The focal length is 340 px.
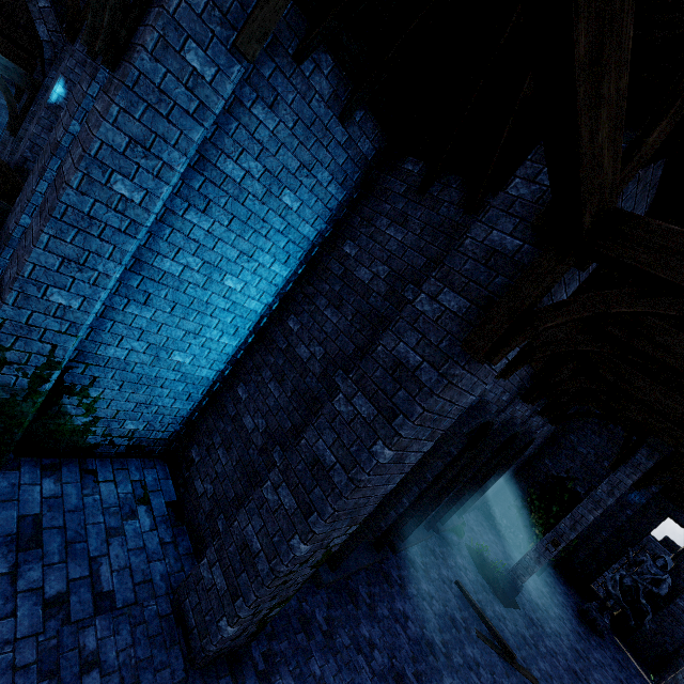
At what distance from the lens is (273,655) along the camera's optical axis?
517cm

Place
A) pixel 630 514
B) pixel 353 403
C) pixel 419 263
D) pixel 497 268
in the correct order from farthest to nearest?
pixel 630 514 → pixel 419 263 → pixel 353 403 → pixel 497 268

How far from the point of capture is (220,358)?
617 centimetres

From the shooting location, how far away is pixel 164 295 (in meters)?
4.91

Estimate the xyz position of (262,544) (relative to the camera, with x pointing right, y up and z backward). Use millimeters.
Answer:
(-997, -2535, -4281)

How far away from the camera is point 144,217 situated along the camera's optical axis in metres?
3.96

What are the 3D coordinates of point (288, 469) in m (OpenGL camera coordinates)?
(-0.69, -1.63, -4.37)

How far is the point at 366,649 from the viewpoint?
629 cm

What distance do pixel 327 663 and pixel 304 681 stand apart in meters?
0.59

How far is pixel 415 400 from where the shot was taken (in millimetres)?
3645

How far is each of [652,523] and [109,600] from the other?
2058cm

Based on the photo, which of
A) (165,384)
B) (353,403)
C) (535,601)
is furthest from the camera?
(535,601)

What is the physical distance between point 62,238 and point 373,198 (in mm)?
4138

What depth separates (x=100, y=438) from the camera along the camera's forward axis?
18.9ft

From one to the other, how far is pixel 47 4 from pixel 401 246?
35.1 feet

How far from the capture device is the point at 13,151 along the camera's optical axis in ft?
29.6

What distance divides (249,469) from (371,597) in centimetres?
453

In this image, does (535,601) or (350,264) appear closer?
(350,264)

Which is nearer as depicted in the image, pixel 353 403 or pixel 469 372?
pixel 469 372

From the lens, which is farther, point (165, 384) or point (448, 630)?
point (448, 630)

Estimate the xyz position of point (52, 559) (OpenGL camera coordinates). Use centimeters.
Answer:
(-372, -280, -441)

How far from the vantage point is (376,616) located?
709 centimetres

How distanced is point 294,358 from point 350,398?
1.72 m
